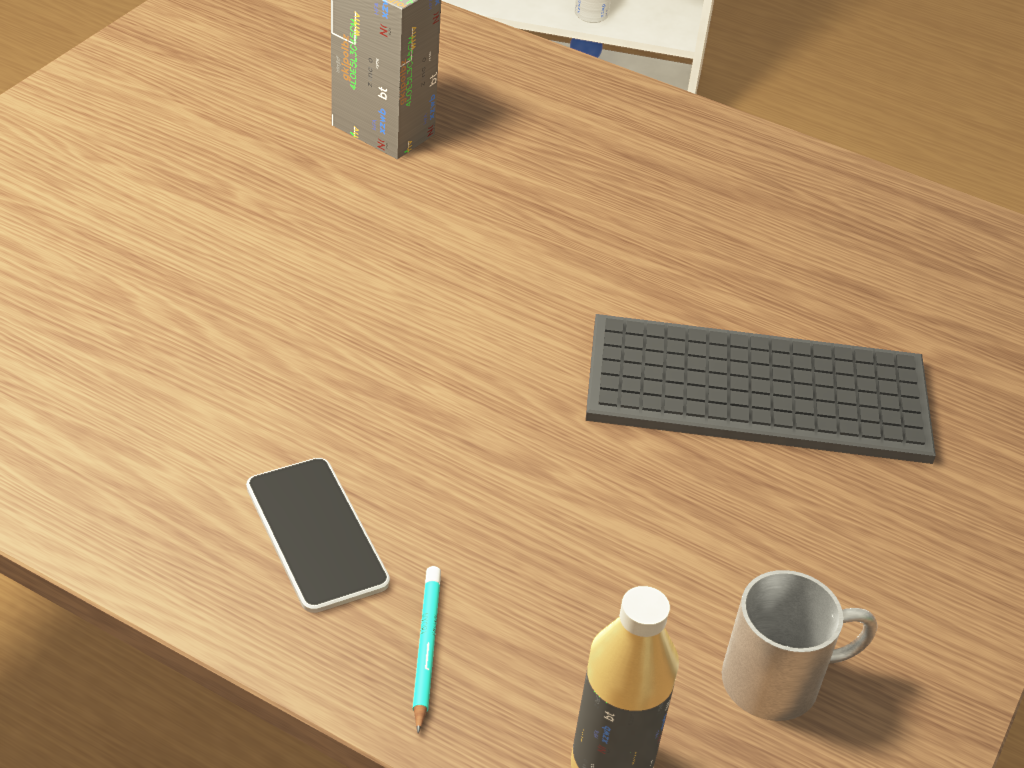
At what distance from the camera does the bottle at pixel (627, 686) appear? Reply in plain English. Roughly 1.00 m.
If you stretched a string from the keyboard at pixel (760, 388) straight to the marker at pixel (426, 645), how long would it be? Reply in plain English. The distance is about 0.40 m.
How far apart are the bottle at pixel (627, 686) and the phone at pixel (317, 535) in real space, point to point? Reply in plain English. approx 0.33 m
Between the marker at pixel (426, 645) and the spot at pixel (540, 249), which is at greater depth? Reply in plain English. The spot at pixel (540, 249), it's more distant.
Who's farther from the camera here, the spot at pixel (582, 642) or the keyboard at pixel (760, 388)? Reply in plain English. The keyboard at pixel (760, 388) is deeper.
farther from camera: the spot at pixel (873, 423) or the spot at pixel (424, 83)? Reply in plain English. The spot at pixel (424, 83) is the farther one.
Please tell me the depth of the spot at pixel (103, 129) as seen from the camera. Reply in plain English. Depth: 1.61 m.
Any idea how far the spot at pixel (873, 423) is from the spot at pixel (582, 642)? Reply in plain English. About 0.35 m, straight-line.
